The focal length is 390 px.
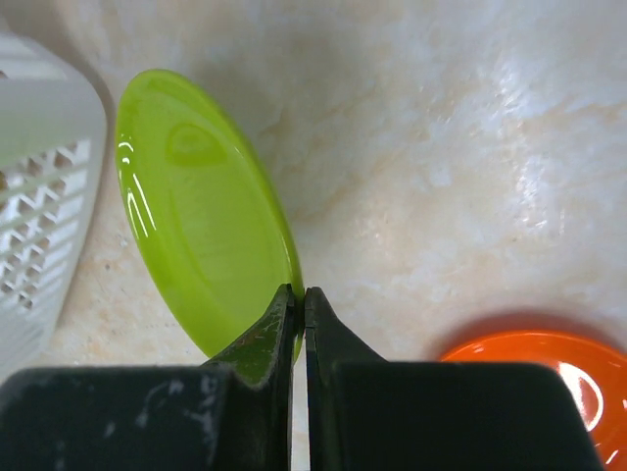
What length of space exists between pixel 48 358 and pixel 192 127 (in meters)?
0.35

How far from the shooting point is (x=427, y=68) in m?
0.20

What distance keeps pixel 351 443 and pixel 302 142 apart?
0.721ft

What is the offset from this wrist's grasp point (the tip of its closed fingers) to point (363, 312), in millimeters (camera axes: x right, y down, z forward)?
(40, 33, 127)

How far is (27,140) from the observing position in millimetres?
198

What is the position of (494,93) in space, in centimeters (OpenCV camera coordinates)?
(9.5, -7.6, 20.1)

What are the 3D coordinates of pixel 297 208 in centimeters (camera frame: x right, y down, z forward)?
(-1.1, -2.0, 25.6)

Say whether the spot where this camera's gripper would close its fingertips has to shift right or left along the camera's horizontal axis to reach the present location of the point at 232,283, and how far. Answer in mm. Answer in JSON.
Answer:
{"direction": "left", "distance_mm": 41}

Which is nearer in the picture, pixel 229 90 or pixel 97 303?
pixel 229 90

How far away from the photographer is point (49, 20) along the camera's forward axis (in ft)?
0.80

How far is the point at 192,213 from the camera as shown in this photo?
0.704 feet

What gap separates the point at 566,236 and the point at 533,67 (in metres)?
0.10

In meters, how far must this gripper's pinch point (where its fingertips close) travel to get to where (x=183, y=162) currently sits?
0.10

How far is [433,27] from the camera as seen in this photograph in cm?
19.6

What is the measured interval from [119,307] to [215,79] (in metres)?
0.22

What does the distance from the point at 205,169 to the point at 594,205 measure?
0.696 feet

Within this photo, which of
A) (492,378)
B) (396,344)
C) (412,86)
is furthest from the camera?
(396,344)

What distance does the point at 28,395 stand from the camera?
0.03 m

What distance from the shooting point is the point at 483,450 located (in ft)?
0.10

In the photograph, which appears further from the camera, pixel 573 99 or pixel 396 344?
pixel 396 344

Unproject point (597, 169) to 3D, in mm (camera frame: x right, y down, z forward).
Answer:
(152, -37, 203)

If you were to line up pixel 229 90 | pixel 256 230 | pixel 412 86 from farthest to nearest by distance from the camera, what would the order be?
pixel 229 90 → pixel 412 86 → pixel 256 230

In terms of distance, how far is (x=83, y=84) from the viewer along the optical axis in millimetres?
241

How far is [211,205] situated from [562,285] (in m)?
0.21

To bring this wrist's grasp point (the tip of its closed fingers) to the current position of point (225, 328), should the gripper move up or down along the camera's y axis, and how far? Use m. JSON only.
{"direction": "down", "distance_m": 0.031}

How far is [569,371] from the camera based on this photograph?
0.25 metres

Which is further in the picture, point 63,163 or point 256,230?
point 63,163
